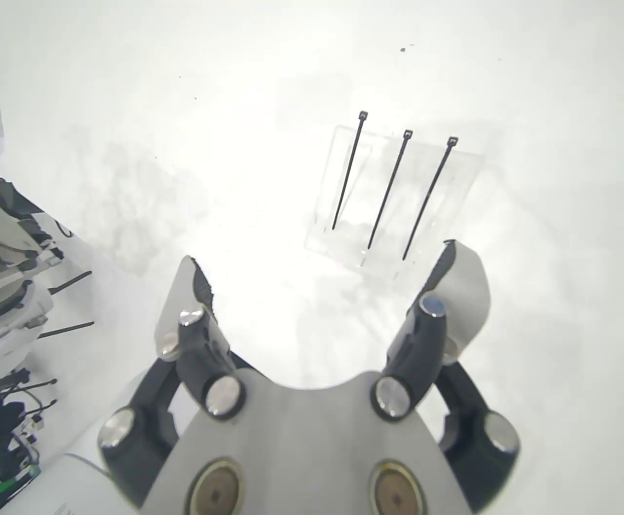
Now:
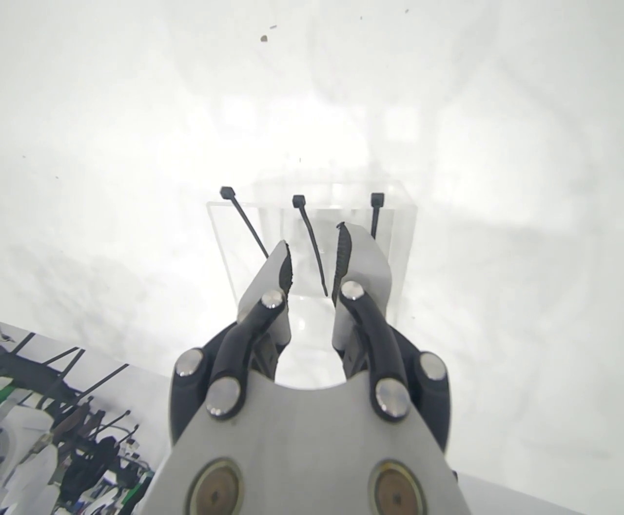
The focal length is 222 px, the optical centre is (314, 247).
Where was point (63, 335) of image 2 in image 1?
[96, 238]
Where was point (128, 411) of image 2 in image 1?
[55, 381]
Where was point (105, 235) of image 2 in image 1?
[205, 153]
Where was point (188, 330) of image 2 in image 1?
[224, 258]
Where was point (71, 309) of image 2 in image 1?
[124, 213]
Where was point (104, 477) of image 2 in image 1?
out of view
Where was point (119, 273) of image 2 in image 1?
[195, 188]
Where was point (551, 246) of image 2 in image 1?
[555, 244]
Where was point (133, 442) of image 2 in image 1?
[39, 420]
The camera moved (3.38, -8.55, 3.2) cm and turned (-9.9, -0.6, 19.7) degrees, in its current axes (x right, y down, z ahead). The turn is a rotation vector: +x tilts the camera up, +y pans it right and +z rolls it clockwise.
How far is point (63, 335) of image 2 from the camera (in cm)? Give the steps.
Same point in image 1: (96, 238)
Lens distortion: too large to triangulate
Depth ~ 32.0 cm
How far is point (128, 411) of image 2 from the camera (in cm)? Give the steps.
Same point in image 1: (55, 381)
Lens distortion: too large to triangulate
Depth ~ 279.2 cm
